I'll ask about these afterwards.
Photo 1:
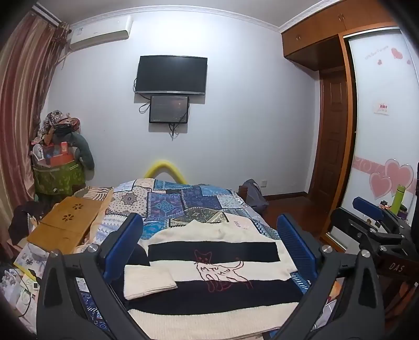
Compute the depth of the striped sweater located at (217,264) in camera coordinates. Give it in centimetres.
41
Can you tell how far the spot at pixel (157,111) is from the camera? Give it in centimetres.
150
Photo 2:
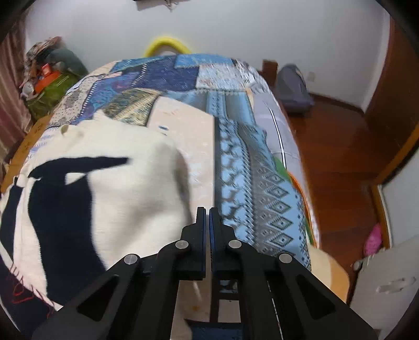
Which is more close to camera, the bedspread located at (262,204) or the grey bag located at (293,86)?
bedspread
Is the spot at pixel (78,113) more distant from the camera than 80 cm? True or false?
false
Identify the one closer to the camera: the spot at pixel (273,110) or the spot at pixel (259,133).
spot at pixel (259,133)
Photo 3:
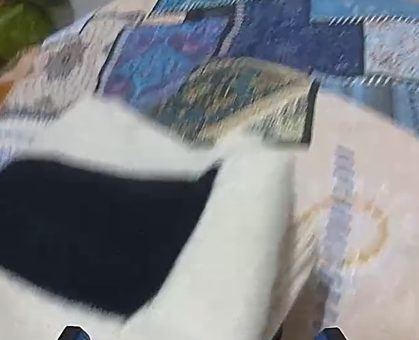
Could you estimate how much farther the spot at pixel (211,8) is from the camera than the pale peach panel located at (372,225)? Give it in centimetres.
45
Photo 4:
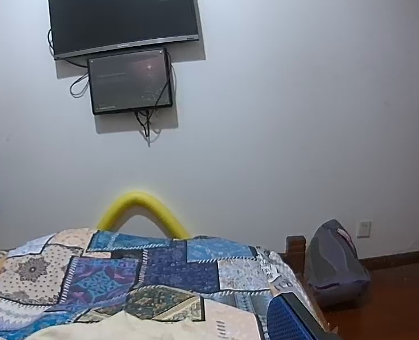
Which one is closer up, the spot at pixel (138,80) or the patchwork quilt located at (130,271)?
patchwork quilt located at (130,271)
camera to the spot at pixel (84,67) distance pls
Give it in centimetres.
167
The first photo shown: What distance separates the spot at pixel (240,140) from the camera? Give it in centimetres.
186
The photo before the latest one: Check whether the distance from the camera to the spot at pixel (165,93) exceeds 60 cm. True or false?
false
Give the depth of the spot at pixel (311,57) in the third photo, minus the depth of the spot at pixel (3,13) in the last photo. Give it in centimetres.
-108
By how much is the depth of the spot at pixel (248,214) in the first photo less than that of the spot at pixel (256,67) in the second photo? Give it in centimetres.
27
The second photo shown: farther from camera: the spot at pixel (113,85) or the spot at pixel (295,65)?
spot at pixel (295,65)
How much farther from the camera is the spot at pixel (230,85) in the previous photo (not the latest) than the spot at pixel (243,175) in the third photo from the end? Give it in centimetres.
24
